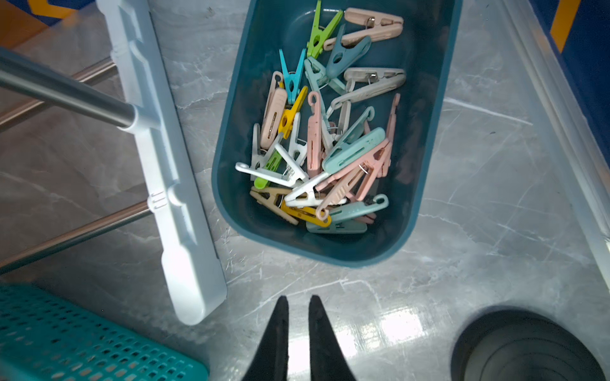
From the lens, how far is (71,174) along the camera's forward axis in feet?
0.944

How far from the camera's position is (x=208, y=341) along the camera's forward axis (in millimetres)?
243

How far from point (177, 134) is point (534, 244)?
38.3 cm

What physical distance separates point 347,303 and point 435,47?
0.764 feet

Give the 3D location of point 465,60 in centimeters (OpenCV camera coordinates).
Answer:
(17.0, -12.0, 21.7)

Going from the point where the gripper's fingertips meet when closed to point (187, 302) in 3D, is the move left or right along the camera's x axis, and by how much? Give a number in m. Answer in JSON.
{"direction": "left", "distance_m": 0.106}

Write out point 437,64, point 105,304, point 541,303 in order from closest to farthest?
point 437,64
point 541,303
point 105,304

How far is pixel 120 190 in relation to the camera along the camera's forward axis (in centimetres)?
27.3

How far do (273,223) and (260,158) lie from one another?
64 mm

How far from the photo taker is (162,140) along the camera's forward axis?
231 mm

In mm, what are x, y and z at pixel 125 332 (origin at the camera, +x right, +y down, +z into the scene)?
(-199, 157, 245)

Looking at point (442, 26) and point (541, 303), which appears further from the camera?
point (541, 303)

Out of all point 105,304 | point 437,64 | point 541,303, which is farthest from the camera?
point 105,304

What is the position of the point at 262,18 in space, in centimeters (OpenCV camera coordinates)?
(-3.4, -14.7, 20.1)

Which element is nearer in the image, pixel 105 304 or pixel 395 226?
pixel 395 226

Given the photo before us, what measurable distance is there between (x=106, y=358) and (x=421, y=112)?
35.0cm

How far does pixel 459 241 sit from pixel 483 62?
169mm

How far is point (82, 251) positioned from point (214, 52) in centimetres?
29.0

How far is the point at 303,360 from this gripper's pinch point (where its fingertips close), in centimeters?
17.9

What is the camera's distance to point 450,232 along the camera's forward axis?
0.212 metres

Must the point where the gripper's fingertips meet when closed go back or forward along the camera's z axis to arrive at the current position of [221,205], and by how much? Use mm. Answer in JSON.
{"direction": "forward", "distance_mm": 83}

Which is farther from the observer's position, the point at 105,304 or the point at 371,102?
the point at 105,304

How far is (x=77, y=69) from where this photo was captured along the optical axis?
11.77 inches

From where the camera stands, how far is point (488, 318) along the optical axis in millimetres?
199

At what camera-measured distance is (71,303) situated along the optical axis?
0.267 metres

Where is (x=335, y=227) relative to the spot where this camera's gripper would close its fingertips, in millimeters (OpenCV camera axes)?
(37, -12, 120)

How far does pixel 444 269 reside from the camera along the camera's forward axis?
21.1 cm
